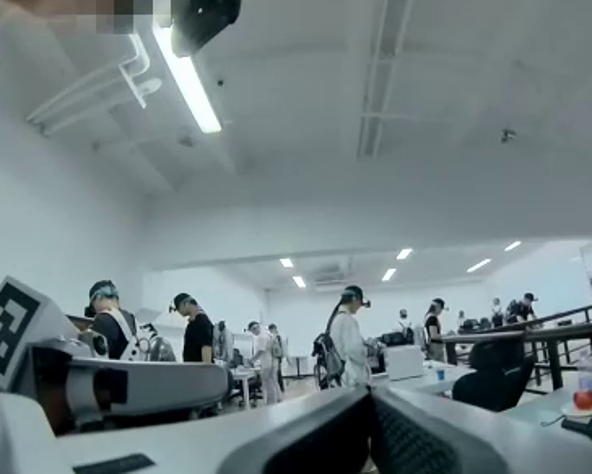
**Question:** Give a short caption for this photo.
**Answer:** People with headgear working in a bright room

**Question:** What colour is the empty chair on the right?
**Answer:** The empty chair on the right is black.

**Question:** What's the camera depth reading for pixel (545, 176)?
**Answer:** 2.57 m

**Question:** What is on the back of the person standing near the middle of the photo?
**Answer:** A dark backpack

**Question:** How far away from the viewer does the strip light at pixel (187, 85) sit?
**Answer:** 1.75 m

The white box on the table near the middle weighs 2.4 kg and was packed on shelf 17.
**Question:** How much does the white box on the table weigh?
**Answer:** 2.4 kg

